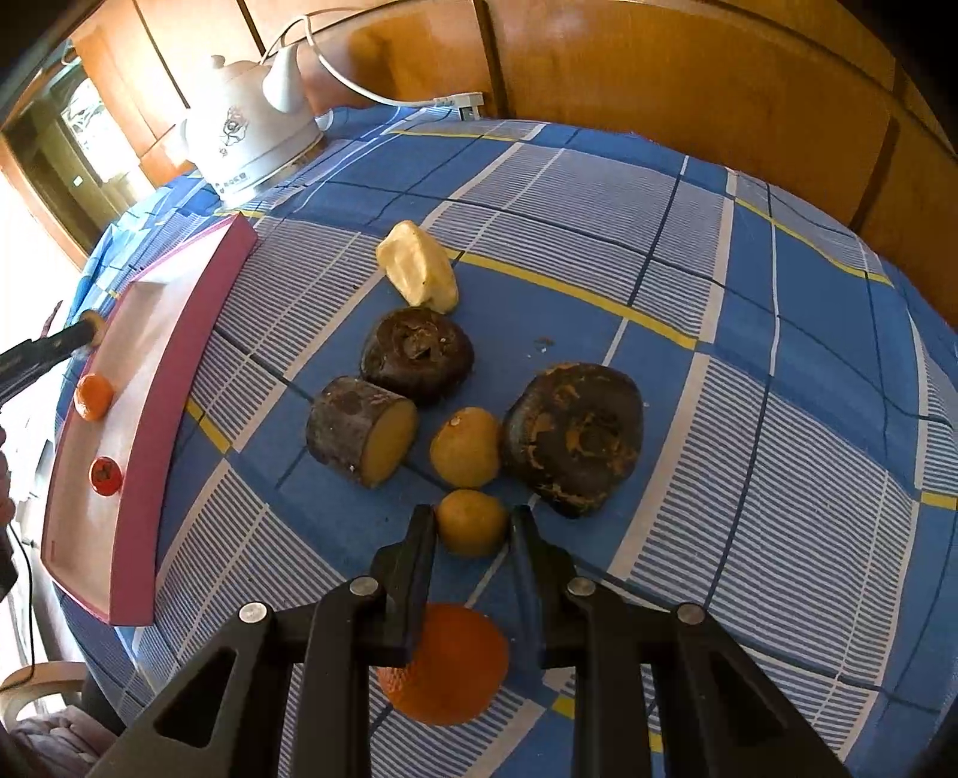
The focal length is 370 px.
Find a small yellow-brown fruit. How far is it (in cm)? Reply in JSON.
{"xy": [464, 449], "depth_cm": 12.0}
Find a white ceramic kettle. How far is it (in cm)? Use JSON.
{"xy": [261, 136], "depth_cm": 24.6}
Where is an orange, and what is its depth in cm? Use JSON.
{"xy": [454, 676], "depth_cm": 7.8}
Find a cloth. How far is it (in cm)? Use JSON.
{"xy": [726, 511], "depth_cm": 11.2}
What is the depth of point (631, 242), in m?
0.174
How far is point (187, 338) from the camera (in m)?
0.174
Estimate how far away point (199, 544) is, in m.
0.136
